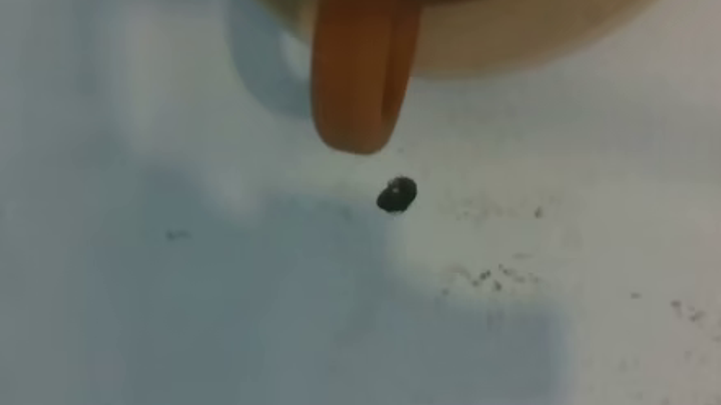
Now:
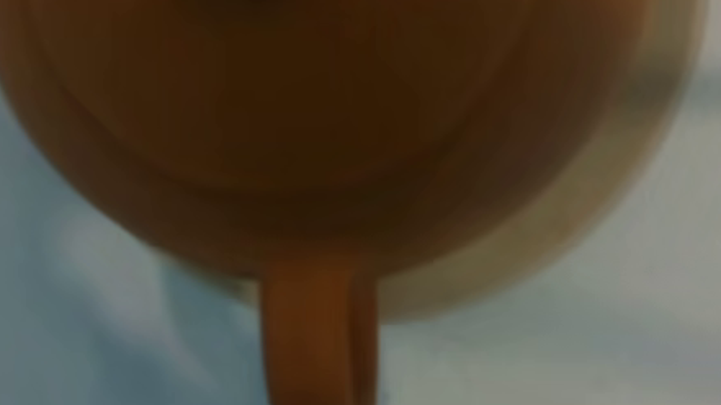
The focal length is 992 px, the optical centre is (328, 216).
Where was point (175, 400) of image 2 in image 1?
[214, 114]
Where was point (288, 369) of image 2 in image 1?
[331, 46]
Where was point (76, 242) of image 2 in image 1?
out of view
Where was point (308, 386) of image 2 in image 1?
[345, 64]
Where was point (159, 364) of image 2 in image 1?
[207, 78]
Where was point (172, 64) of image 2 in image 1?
out of view
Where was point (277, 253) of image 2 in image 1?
out of view
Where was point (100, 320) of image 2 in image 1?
[163, 27]
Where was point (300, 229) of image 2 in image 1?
out of view
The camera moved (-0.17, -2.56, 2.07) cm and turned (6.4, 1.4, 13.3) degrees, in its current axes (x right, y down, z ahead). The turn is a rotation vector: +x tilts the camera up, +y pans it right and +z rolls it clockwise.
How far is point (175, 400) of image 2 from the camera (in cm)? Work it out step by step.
Match in image 1: (214, 114)
Lens distortion: small
Without the rotation = (214, 114) rotated by (-6.4, -1.4, -13.3) degrees = (182, 256)
Parallax in y = 256 - 400 = -144 px
Pixels from centre = 256 - 216 = 40 px
Depth = (focal length × move down - pixels from centre × move ahead) / parallax = (992 × (-2.56) - 40 × 2.07) / (-144) = (-2539.52 - 82.8) / (-144) = -2622.32 / (-144) = 18.2 cm
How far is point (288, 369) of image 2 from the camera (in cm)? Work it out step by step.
Match in image 1: (331, 46)
Lens distortion: small
Without the rotation = (331, 46) rotated by (-6.4, -1.4, -13.3) degrees = (281, 164)
Parallax in y = 164 - 369 = -205 px
Pixels from centre = 164 - 216 = -52 px
Depth = (focal length × move down - pixels from centre × move ahead) / parallax = (992 × (-2.56) - (-52) × 2.07) / (-205) = (-2539.52 - (-107.64)) / (-205) = -2431.88 / (-205) = 11.9 cm
